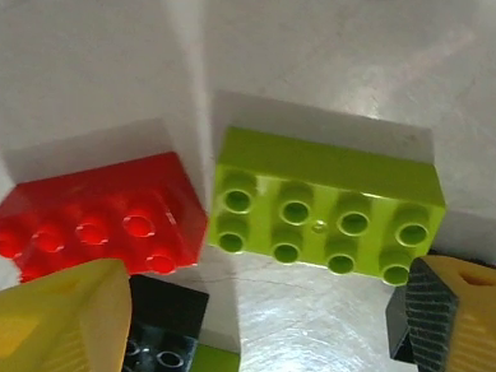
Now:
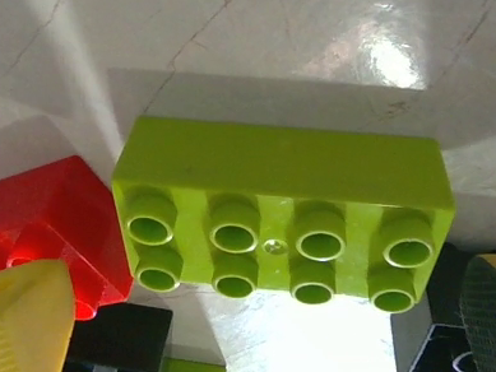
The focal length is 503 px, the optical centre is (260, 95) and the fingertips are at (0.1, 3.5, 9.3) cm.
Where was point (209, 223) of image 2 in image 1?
[279, 202]
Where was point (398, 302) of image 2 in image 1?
[400, 275]
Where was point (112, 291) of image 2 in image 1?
[187, 254]
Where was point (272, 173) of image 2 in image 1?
[323, 172]
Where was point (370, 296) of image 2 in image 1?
[380, 270]
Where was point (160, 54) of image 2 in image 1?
[255, 84]
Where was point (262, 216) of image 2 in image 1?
[316, 200]
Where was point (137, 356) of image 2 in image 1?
[181, 323]
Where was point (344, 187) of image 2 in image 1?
[373, 186]
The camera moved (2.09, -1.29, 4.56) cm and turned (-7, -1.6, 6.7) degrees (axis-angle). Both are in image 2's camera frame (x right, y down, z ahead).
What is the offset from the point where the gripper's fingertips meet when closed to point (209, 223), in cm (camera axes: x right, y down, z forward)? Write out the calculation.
Match in image 1: (279, 202)
Lens distortion: small
Corrected for the turn = (279, 202) rotated by (7, 1.6, -6.7) degrees = (301, 136)
Disparity in x = 301 − 209 = 92 px
Pixels from centre = 301 − 260 = 41 px
Depth = (focal length × move right − pixels from centre × move ahead) ÷ disparity = (503 × 2.09 − 41 × 4.56) ÷ 92 = (1051.27 − 186.96) ÷ 92 = 864.31 ÷ 92 = 9.4 cm
Right of the camera = (x − centre x) × depth ÷ focal length = (209 − 260) × 9.4 ÷ 503 = -1.0 cm
Down from the camera = (y − centre y) × depth ÷ focal length = (223 − 95) × 9.4 ÷ 503 = 2.4 cm
Offset = (right, down, depth) − fingertips = (-1.0, 2.4, 9.4) − (0.1, 3.5, 9.3) = (-1.1, -1.1, 0.1) cm
Would closing now pinch that exact spot? maybe
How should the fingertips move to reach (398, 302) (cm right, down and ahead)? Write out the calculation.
Match in image 1: (400, 275)
Lens distortion: small
Corrected for the turn = (400, 275) rotated by (7, 1.6, -6.7) degrees = (426, 192)
Disparity in y = 192 − 302 = -110 px
Pixels from centre = 192 − 95 = 97 px
Depth = (focal length × move down − pixels from centre × move ahead) ÷ disparity = (503 × (-1.29) − 97 × 4.56) ÷ (-110) = (-648.87 − 442.32) ÷ (-110) = -1091.19 ÷ (-110) = 9.9 cm
Right of the camera = (x − centre x) × depth ÷ focal length = (398 − 260) × 9.9 ÷ 503 = 2.7 cm
Down from the camera = (y − centre y) × depth ÷ focal length = (302 − 95) × 9.9 ÷ 503 = 4.1 cm
Offset = (right, down, depth) − fingertips = (2.7, 4.1, 9.9) − (0.1, 3.5, 9.3) = (2.6, 0.6, 0.6) cm
Would closing now pinch that exact spot? maybe
